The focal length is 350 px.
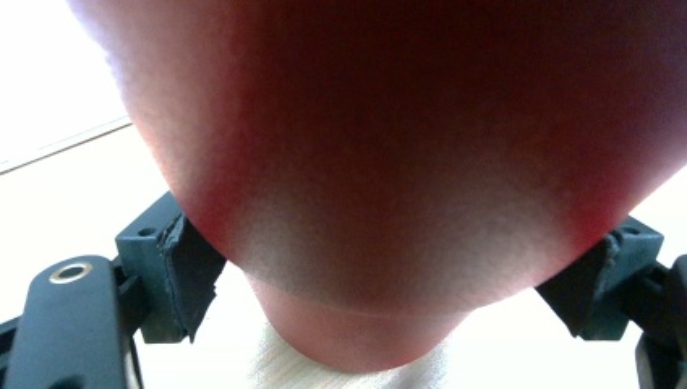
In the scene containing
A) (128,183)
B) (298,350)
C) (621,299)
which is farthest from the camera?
(128,183)

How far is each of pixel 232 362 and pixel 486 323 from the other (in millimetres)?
87

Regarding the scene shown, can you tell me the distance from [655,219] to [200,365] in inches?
8.42

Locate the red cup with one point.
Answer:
(389, 146)

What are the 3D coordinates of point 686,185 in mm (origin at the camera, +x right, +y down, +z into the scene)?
(184, -5, 188)

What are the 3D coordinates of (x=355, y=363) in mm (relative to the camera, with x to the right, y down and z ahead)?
(3, 42, 86)

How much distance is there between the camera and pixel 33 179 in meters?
0.16

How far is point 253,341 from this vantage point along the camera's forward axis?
0.385ft

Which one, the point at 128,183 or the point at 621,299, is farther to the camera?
the point at 128,183

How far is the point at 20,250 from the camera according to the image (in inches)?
5.44

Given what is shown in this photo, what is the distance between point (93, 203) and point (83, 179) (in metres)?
0.02

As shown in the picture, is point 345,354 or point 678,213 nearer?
point 345,354

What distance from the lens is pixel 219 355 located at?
0.375 feet

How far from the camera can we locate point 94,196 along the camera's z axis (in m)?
0.15

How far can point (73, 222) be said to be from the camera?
144mm

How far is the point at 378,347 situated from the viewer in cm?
7.7

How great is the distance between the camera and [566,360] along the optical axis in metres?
0.12

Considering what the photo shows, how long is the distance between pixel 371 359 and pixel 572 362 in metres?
0.08
